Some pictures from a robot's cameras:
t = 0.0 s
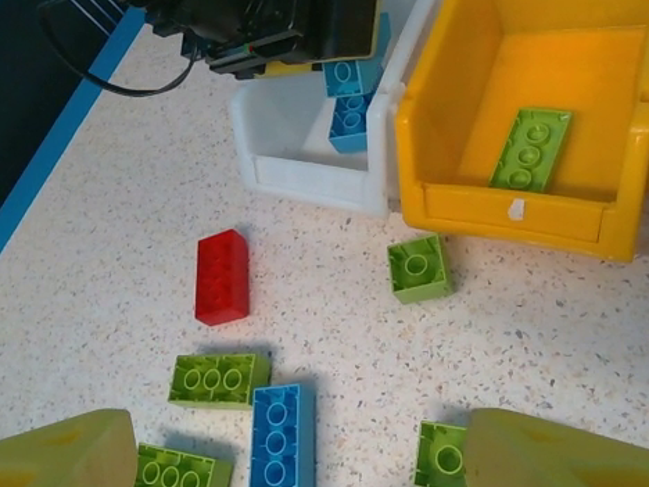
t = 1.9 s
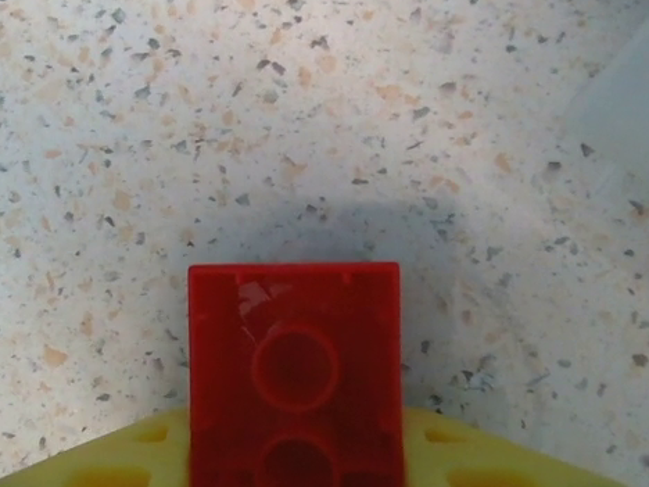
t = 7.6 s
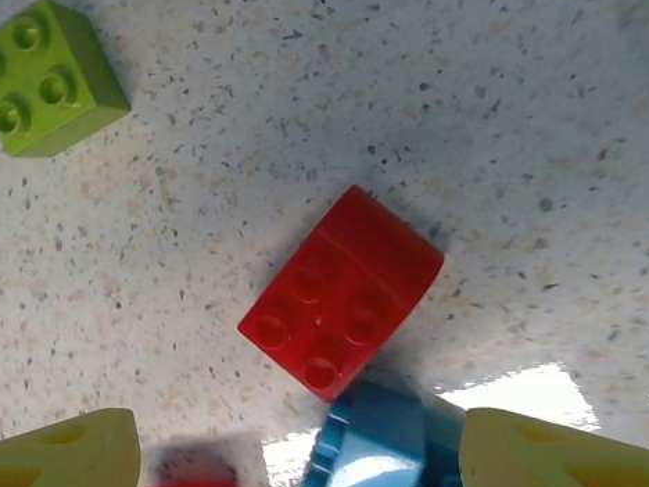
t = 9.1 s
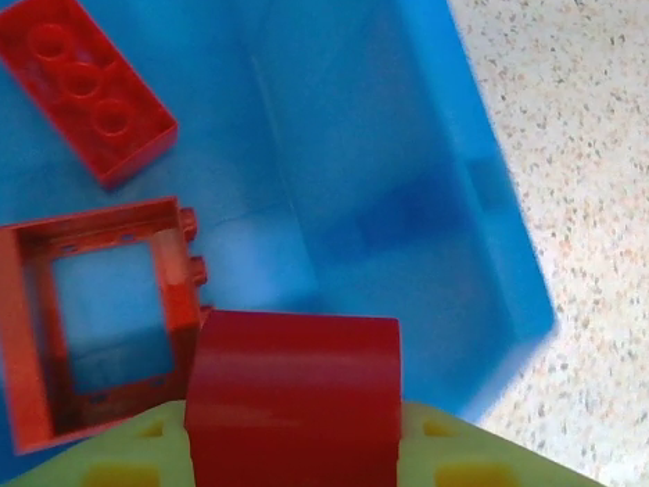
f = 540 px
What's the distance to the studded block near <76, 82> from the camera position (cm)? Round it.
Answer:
17cm
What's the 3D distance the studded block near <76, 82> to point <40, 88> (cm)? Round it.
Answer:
1cm
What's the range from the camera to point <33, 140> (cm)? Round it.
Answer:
19cm
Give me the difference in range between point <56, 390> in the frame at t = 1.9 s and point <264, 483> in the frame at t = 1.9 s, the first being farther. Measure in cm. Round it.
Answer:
3cm
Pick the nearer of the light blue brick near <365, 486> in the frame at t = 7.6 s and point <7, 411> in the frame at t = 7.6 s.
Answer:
The light blue brick near <365, 486> in the frame at t = 7.6 s
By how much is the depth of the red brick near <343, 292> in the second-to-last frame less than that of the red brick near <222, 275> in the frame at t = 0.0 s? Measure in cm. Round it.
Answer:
24cm
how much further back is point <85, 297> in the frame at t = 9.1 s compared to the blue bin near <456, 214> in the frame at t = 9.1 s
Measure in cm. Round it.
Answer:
7cm
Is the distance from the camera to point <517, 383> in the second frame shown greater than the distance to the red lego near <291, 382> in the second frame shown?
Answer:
Yep
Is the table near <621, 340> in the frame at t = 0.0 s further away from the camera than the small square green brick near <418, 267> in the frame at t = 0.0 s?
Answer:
Nope
